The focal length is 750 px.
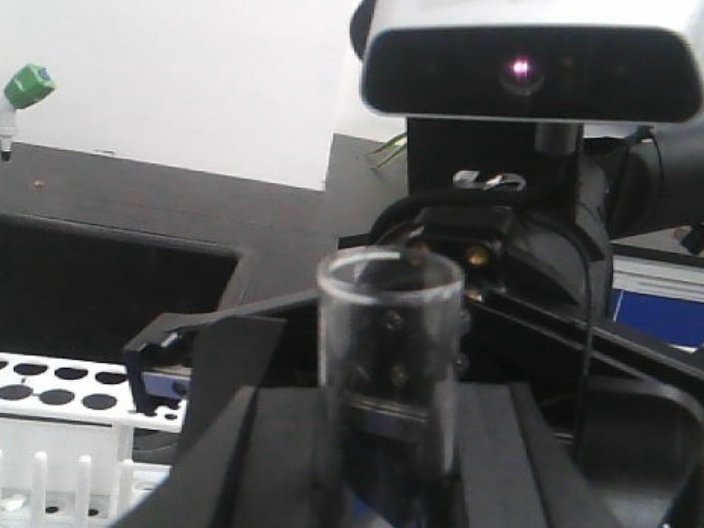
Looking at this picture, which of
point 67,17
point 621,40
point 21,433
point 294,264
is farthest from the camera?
point 67,17

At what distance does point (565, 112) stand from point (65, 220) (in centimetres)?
108.5

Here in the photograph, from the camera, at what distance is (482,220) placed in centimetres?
20.2

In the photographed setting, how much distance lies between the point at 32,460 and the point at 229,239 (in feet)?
2.29

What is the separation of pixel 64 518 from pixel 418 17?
0.47m

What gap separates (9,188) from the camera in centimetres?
123.8

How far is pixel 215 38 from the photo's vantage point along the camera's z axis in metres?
1.47

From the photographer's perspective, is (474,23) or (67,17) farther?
(67,17)

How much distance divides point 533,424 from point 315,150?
1.48m

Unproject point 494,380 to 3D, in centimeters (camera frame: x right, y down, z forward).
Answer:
(3.6, 3.0, 19.0)

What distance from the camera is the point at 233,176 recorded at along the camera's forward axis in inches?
61.73

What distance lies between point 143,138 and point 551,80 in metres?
1.47

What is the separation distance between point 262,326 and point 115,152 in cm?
145.1

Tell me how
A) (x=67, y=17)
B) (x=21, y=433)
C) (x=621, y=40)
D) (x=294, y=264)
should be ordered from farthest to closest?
1. (x=67, y=17)
2. (x=294, y=264)
3. (x=21, y=433)
4. (x=621, y=40)

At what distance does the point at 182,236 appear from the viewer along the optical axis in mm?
1157

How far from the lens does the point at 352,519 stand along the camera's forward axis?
0.10m

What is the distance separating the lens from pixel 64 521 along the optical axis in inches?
20.56

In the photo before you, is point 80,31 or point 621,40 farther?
point 80,31

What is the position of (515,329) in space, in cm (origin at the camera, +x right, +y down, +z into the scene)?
(4.0, 1.6, 18.2)

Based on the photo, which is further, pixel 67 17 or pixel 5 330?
pixel 67 17

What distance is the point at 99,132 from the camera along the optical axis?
153.0 centimetres

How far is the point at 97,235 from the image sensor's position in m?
1.12

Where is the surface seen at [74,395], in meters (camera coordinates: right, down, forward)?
(-0.192, 0.092, 0.535)
